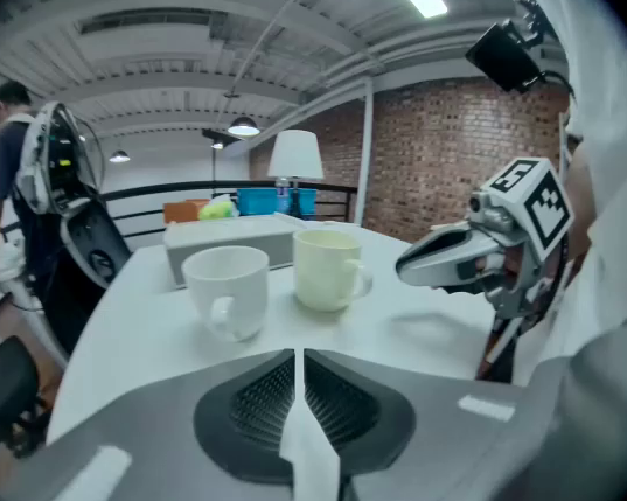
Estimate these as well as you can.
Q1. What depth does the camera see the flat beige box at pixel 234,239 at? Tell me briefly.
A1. The distance from the camera to the flat beige box at pixel 234,239 is 265 millimetres.

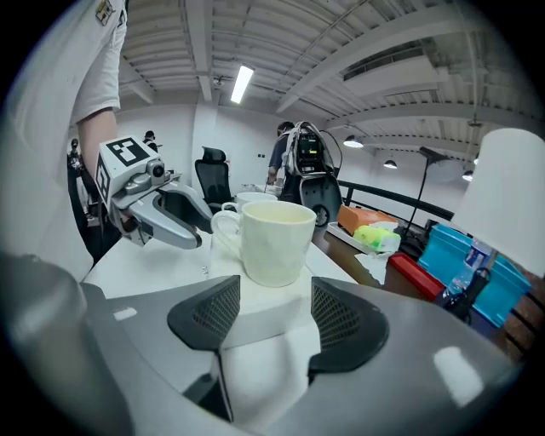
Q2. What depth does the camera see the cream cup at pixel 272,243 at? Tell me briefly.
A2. The distance from the camera to the cream cup at pixel 272,243 is 121 millimetres.

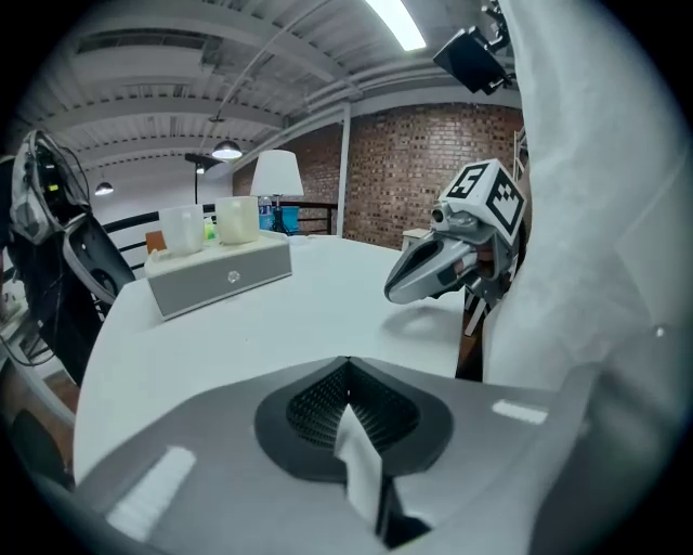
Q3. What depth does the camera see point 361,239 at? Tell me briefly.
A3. The distance from the camera to point 361,239 is 2394 millimetres.

